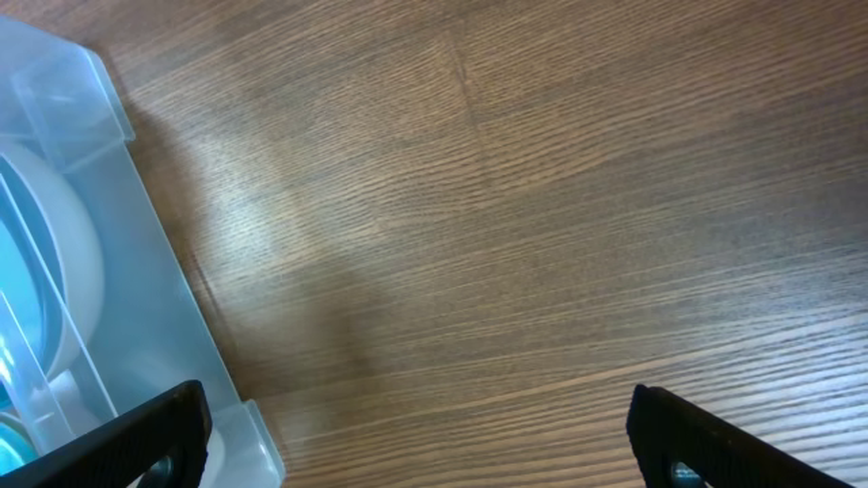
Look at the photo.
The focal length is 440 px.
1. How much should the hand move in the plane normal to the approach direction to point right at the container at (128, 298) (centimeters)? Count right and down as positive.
-18.6, 7.2
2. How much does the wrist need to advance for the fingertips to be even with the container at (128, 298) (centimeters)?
15.6
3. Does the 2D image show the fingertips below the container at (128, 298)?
yes
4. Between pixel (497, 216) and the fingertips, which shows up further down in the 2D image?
the fingertips
